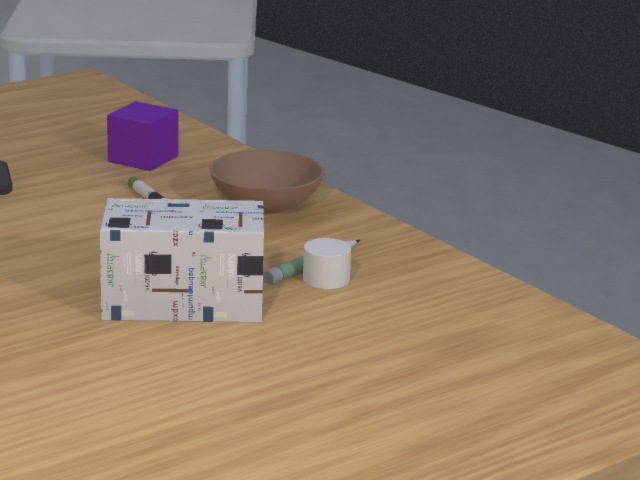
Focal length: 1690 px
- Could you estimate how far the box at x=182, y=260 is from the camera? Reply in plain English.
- Around 4.1 ft.
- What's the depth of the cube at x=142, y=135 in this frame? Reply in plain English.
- Approximately 5.1 ft.
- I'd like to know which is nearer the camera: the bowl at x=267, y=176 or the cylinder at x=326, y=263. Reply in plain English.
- That's the cylinder.
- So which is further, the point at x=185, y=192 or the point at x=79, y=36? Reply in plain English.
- The point at x=79, y=36, it's more distant.
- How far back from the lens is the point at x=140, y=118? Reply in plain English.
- Maybe 5.1 ft.
